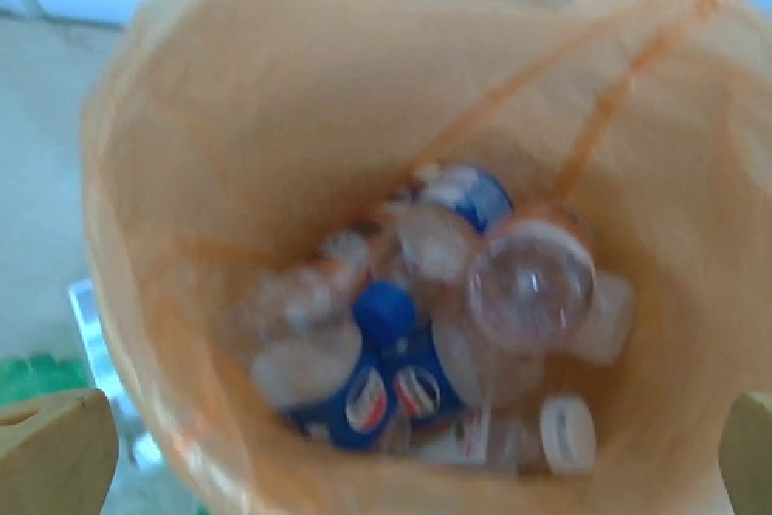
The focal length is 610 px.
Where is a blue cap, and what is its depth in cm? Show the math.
Location: (383, 312)
Endpoints: (362, 291), (407, 336)
Size in the image = √((407 - 362)² + (336 - 291)²) = 64 px
Real size ≈ 3.2 cm
Distance = focal length · real size / size in the image = 610 · 3.2 / 64 = 30.5 cm
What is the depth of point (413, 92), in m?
0.365
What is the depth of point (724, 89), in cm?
26.1
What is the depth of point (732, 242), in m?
0.271
